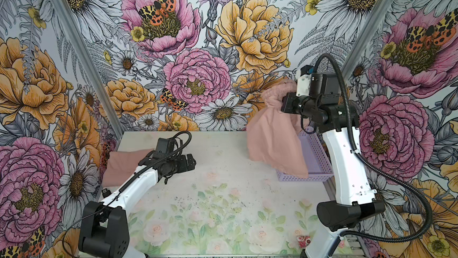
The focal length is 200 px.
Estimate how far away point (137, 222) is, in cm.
88.4
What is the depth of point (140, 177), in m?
0.565
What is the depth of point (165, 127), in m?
1.247
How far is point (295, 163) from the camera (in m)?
0.773
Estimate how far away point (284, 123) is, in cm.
73.8
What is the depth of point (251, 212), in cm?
92.2
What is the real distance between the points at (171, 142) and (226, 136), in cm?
57.3
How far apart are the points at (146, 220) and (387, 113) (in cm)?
105.8
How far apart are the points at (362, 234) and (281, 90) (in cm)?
49.6
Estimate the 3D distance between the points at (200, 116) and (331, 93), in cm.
76.9
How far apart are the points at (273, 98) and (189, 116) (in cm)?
57.6
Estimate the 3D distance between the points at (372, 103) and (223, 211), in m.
0.774
